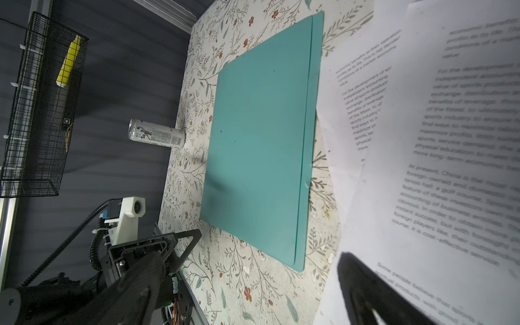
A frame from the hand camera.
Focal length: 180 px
If we want the files seen at [436, 141] and the teal folder seen at [259, 146] less likely to touch, which way should the files seen at [436, 141] be nudged sideways in the picture, left or right?
a: right
b: left
a
Knock the files seen at [436, 141] into the teal folder seen at [259, 146]: which way does the teal folder seen at [259, 146] go on camera, right or left?
a: right
b: left
b
If the camera's near clipping plane were pushed steadily outward, which of the files seen at [436, 141] or the teal folder seen at [259, 146] would get clipped first?
a: the files
b: the teal folder
a
